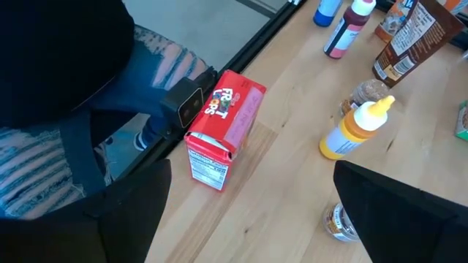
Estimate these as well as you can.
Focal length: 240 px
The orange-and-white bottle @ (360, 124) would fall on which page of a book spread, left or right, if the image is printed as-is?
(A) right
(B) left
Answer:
(A)
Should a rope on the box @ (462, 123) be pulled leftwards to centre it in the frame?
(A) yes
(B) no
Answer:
(A)
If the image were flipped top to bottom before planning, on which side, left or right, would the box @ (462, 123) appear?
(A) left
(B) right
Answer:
(B)
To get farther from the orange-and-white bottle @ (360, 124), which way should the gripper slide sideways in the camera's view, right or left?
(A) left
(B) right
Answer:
(A)
